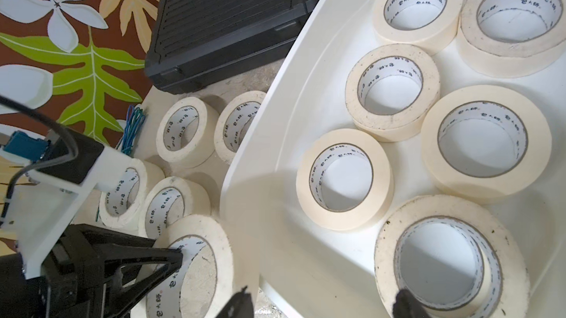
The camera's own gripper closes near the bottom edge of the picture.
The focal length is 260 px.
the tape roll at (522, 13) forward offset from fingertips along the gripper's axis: 12 inches.
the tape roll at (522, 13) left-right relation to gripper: Right.
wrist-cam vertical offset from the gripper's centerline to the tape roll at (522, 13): Up 4 inches.
